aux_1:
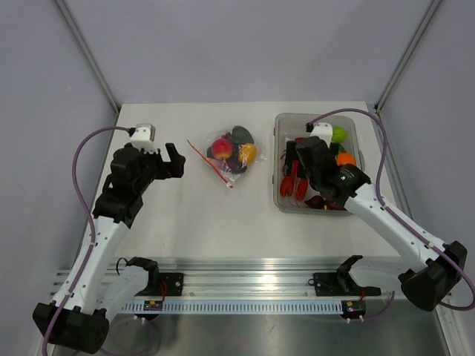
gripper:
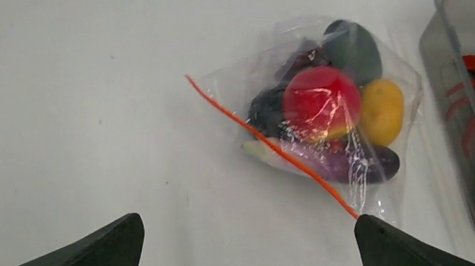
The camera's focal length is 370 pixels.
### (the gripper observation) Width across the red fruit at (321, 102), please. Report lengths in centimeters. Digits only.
7.8

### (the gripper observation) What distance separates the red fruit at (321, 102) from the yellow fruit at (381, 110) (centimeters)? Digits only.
9.1

